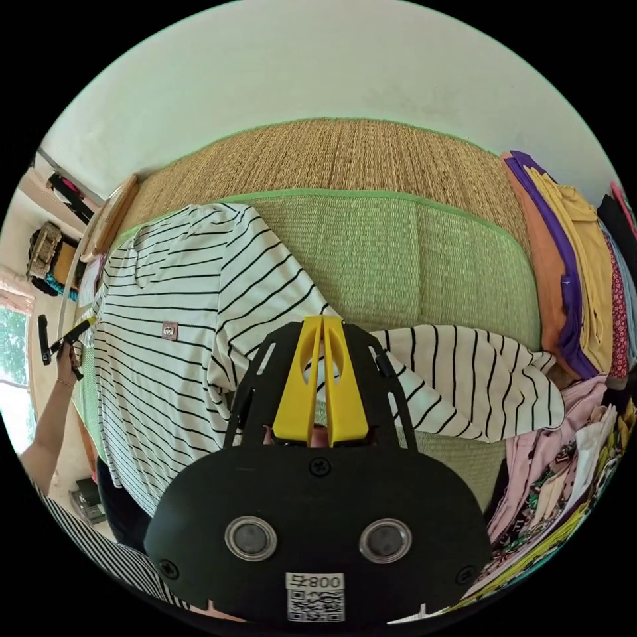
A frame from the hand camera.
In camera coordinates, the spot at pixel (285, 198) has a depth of 274 millimeters.
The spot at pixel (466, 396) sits 185 millimeters from the camera.
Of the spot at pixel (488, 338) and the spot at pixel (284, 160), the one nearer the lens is the spot at pixel (488, 338).
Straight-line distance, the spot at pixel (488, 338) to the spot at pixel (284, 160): 475 millimeters.
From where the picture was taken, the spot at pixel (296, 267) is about 239 millimeters away.
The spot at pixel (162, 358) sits 259 millimeters from the camera.
